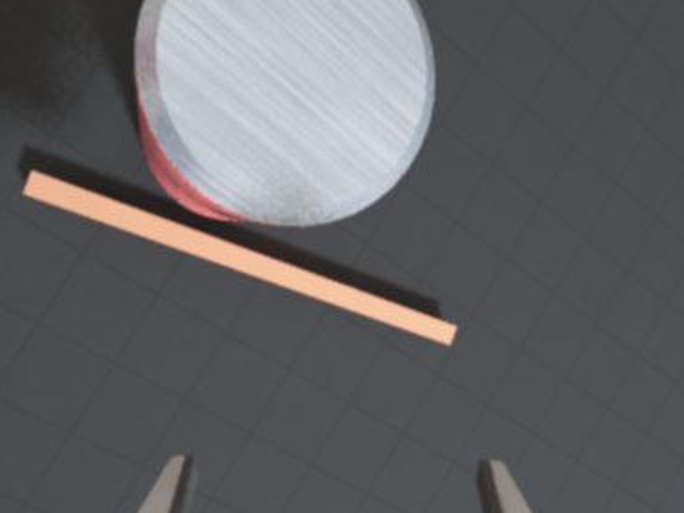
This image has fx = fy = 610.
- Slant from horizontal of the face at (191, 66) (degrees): 0
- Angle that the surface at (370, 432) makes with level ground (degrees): 0
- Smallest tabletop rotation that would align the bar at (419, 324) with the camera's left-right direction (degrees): 21
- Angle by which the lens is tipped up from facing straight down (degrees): 18
